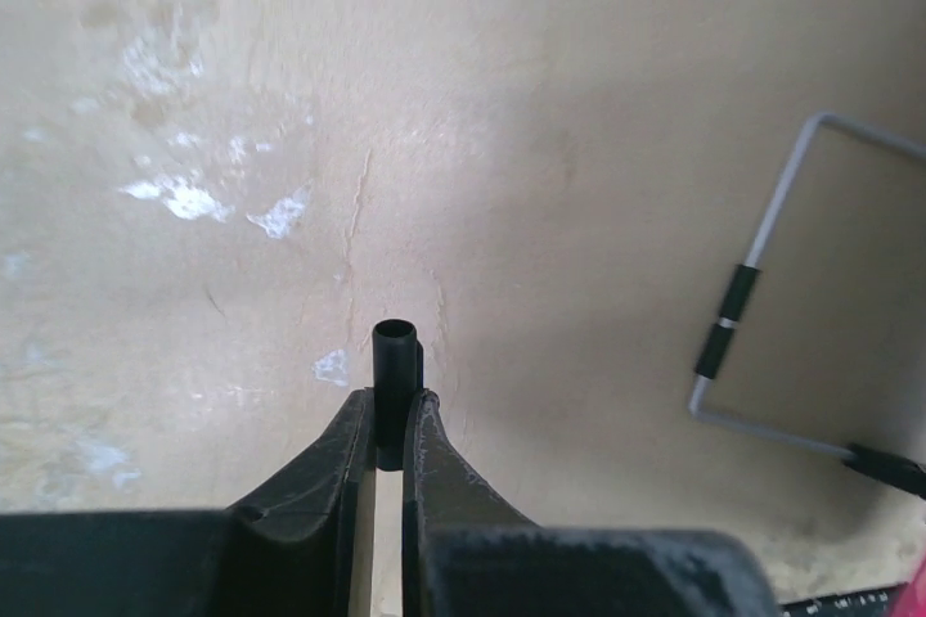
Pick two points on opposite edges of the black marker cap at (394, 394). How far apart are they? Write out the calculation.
Actual size: about 1.1 cm
Edges: (374, 395), (418, 394)
Apparent size = sqrt((418 - 374)^2 + (395 - 394)^2) = 44 px
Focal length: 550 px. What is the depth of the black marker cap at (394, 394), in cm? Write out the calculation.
Depth = focal length * actual size / apparent size = 550 * 1.1 / 44 = 13.8 cm
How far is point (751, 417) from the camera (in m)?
0.285
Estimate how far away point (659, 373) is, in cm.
27.1
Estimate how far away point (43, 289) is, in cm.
22.2
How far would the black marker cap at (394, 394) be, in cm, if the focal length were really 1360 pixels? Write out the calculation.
Depth = focal length * actual size / apparent size = 1360 * 1.1 / 44 = 34.0 cm
